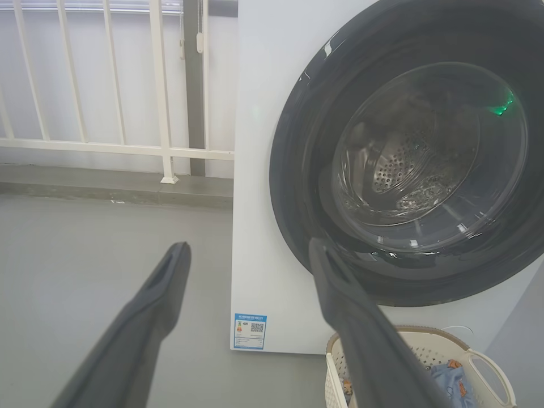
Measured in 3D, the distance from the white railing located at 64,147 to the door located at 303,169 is 1303 millimeters.
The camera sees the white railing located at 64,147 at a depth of 1229 millimeters.
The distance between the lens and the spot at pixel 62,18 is 1038 millimeters.
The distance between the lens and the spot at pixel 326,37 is 376 millimeters.
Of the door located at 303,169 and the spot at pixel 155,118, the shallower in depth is the door located at 303,169.
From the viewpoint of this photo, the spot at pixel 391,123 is 448 millimeters away.
